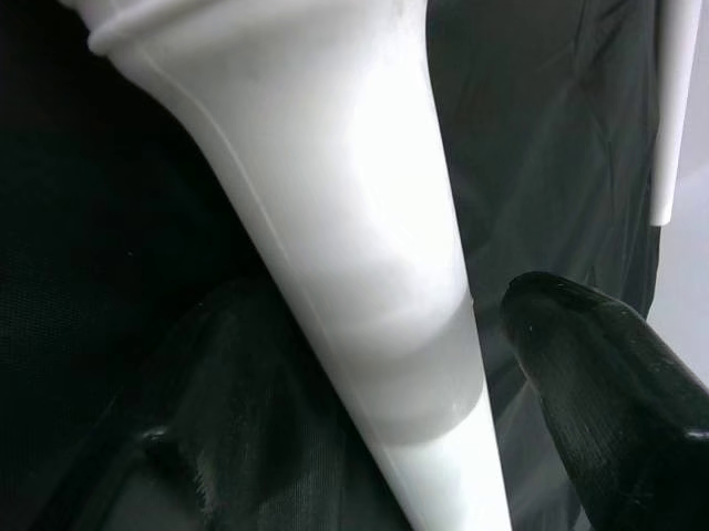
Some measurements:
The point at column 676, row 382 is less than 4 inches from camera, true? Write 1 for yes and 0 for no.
1
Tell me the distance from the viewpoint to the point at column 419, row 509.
approx. 4.7 inches
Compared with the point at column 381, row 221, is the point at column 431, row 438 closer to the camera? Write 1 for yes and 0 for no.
0
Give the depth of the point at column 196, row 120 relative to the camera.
approx. 2.4 inches
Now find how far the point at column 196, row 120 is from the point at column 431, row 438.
approx. 3.2 inches
